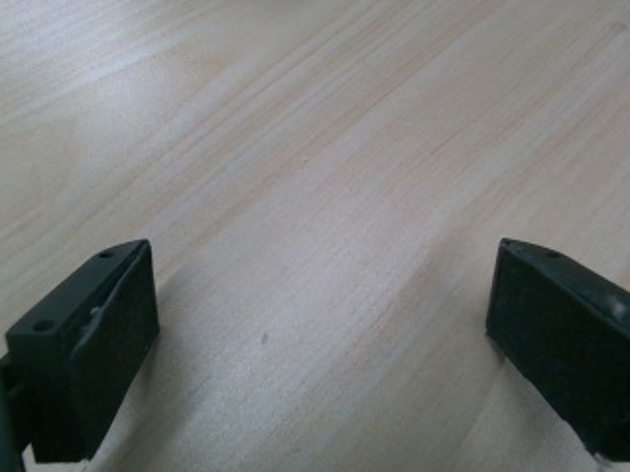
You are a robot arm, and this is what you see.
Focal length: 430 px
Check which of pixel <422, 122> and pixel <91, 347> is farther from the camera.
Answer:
Pixel <422, 122>.
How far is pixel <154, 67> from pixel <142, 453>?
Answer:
Around 0.120 meters.
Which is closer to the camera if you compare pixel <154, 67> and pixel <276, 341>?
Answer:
Pixel <276, 341>.
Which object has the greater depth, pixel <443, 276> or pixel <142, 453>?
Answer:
Pixel <443, 276>.
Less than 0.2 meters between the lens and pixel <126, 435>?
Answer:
Yes.
